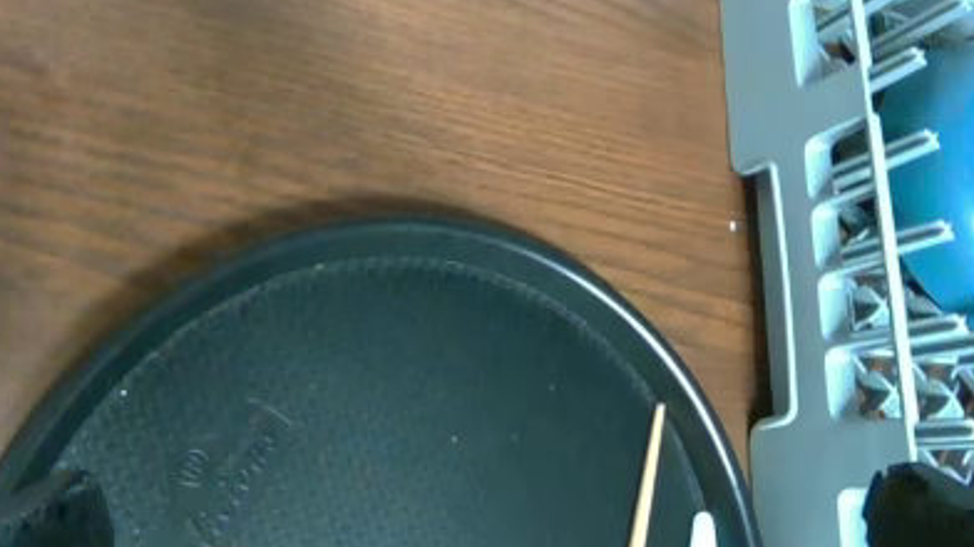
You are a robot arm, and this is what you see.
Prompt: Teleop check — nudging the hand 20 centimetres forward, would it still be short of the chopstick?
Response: yes

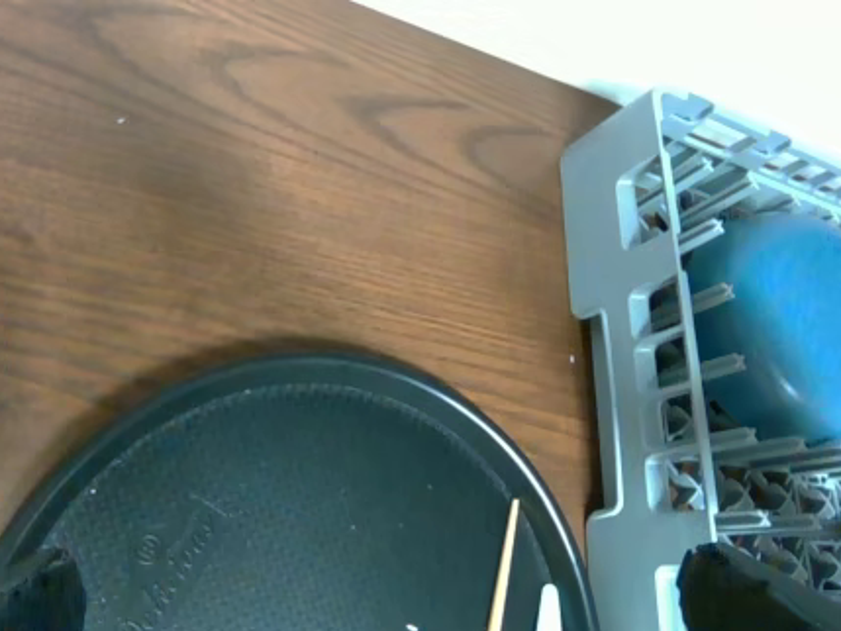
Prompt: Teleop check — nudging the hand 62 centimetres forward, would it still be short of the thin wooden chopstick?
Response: no

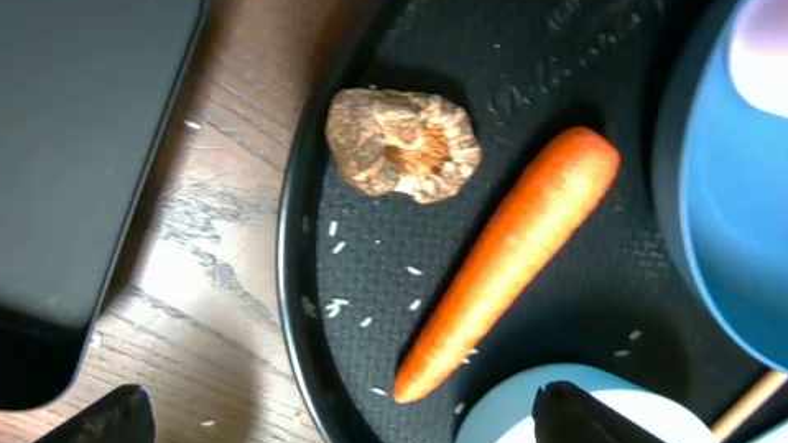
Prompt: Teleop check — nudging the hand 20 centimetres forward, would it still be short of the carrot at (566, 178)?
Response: no

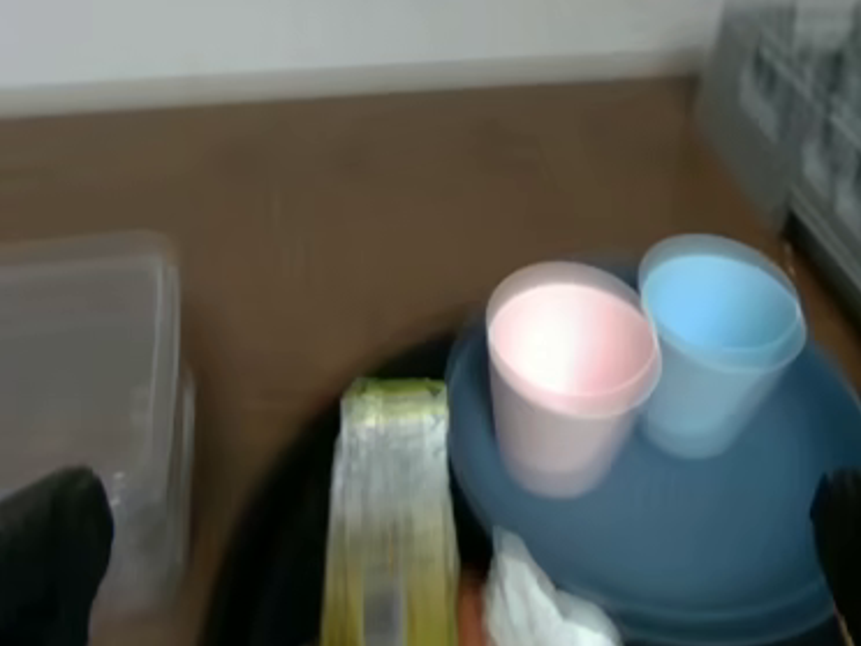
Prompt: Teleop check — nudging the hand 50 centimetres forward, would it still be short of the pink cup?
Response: no

